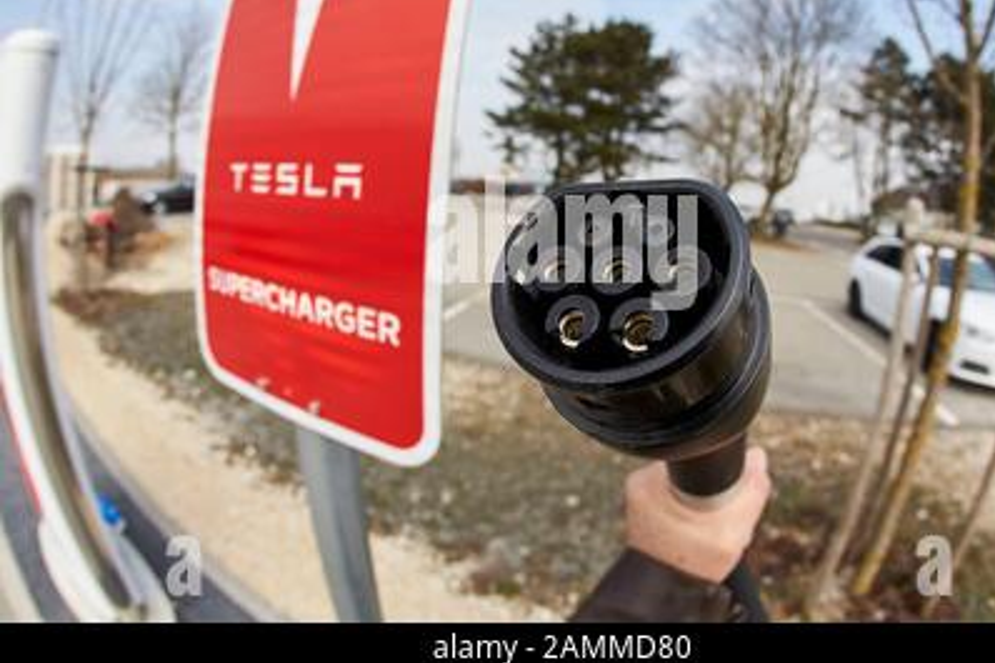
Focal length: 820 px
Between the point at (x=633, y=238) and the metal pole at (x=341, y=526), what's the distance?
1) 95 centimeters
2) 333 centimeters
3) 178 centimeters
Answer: 1
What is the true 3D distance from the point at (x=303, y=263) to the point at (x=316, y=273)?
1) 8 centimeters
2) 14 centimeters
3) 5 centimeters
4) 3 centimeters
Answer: 4
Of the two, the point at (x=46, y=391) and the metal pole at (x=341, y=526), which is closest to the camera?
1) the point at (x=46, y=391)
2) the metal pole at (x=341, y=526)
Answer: 2
